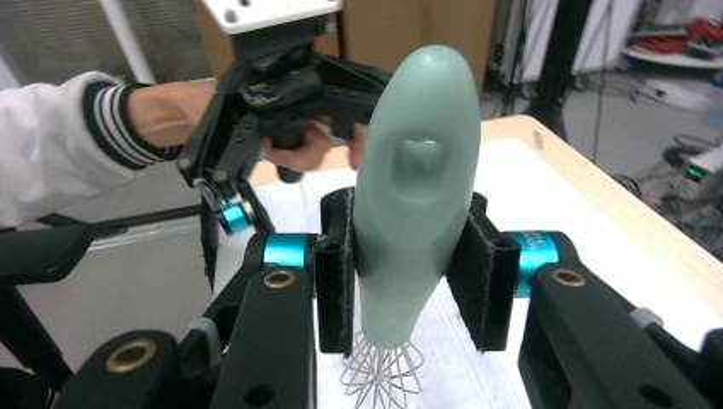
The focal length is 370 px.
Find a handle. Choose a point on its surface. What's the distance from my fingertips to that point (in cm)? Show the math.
Where the fingertips would meet: at (390, 225), depth ~ 11.2 cm
Handle: at (413, 212), depth ~ 8.0 cm
Ahead = object depth - fingertip depth = 8.0 - 11.2 = -3.2 cm
Right of the fingertips ~ 0.2 cm
Down from the fingertips ~ -0.5 cm
Straight-line distance = sqrt(ahead**2 + right**2 + down**2) = sqrt((-3.2)**2 + 0.2**2 + (-0.5)**2) = 3.2 cm
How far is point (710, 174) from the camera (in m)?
1.341
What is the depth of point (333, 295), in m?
0.082
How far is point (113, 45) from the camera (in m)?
1.945
